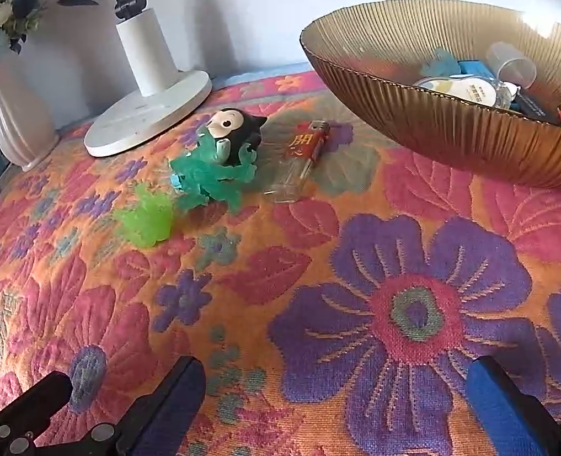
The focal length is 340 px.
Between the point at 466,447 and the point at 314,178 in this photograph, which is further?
the point at 314,178

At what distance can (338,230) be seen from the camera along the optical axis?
0.544 ft

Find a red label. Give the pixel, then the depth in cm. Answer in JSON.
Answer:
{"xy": [299, 158], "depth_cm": 20.3}

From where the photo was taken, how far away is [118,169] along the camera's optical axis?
27.6 cm

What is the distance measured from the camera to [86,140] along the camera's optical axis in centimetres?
33.0

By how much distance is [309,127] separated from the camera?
0.23 meters

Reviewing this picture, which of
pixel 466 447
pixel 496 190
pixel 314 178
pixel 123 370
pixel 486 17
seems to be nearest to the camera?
pixel 466 447

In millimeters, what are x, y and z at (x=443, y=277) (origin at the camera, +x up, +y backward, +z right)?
(-21, -133, 70)

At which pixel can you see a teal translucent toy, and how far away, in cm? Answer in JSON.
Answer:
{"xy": [212, 174], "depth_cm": 18.9}

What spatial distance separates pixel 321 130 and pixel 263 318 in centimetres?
13.5

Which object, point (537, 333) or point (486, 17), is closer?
point (537, 333)

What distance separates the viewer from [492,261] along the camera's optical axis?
0.13m

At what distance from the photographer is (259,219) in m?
0.19

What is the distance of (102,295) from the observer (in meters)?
0.18

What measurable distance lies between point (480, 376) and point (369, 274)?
2.64 inches

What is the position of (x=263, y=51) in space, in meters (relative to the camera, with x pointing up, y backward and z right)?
(0.223, -0.391, -0.029)

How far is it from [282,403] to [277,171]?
14.0cm

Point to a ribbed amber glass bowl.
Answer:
[495,138]

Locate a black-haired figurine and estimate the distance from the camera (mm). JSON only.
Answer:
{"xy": [234, 132], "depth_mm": 209}

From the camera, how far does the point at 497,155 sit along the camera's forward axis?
11.6 cm

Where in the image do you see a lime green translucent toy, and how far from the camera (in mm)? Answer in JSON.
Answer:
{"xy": [147, 218], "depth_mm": 191}

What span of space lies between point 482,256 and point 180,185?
17.1cm
